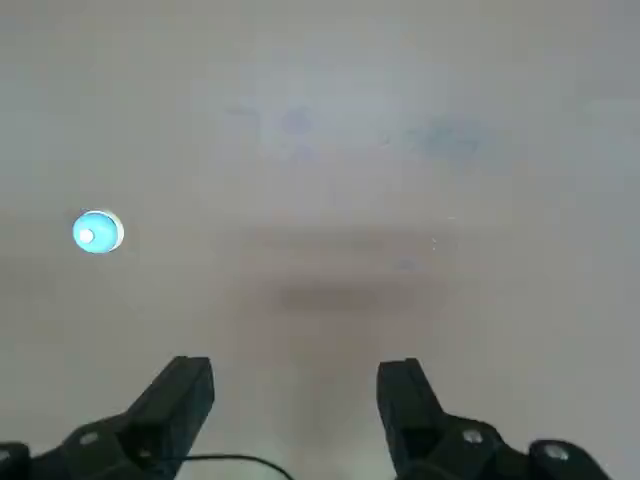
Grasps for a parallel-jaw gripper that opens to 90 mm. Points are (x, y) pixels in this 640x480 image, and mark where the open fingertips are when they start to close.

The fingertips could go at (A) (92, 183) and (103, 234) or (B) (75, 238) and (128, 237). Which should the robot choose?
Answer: B

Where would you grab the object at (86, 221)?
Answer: [[88, 205], [111, 256]]

